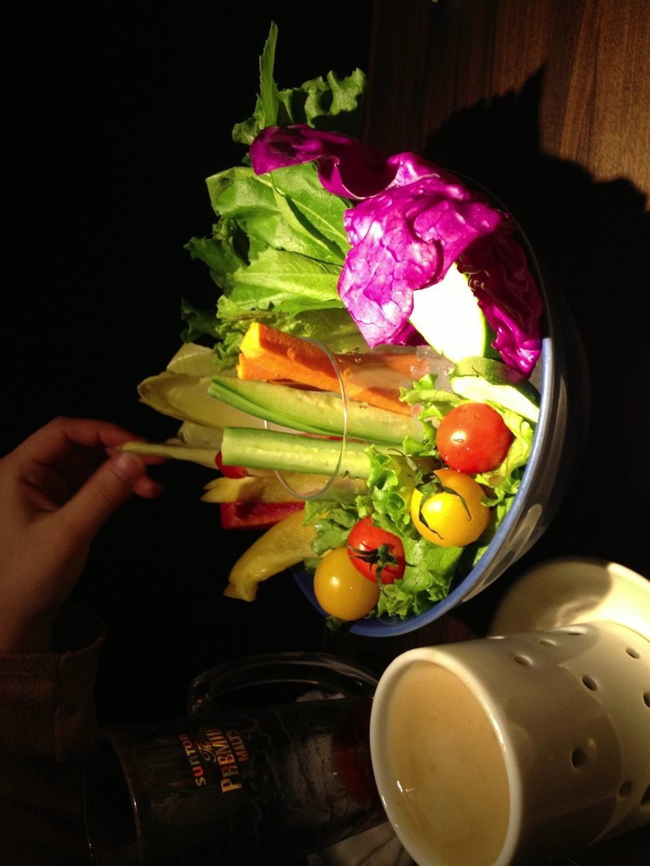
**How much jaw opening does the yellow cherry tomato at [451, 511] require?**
Approx. 1.1 inches

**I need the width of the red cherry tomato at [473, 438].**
Approx. 1.1 inches

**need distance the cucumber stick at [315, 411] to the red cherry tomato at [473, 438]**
Approx. 3.4 inches

